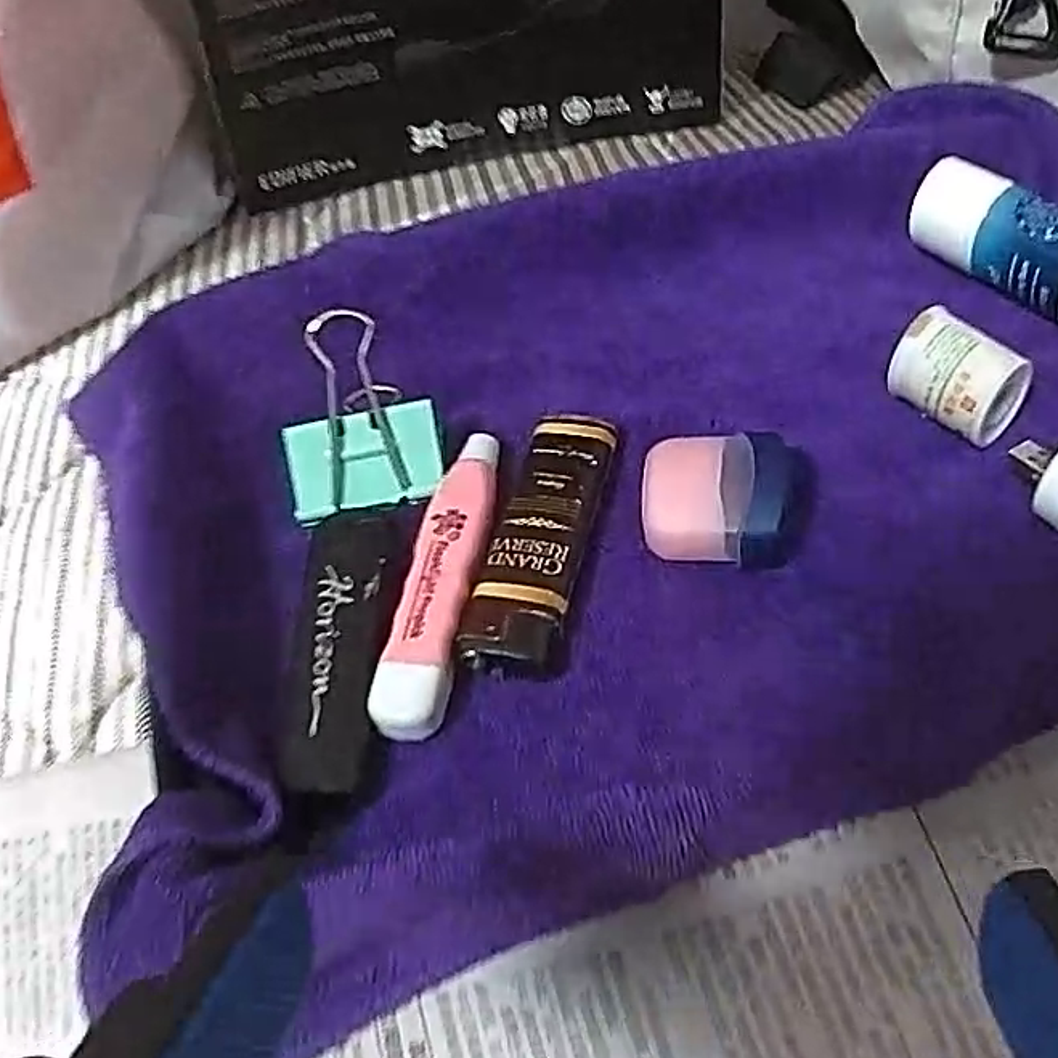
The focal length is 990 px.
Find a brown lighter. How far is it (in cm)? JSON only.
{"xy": [535, 548], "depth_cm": 23.5}
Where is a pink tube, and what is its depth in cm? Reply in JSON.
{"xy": [435, 583], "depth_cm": 22.8}
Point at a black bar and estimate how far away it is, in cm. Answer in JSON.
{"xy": [334, 660], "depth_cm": 21.8}
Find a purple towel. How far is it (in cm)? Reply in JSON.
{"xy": [662, 339], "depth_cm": 29.8}
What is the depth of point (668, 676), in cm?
22.4
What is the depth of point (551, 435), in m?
0.258
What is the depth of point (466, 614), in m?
0.225
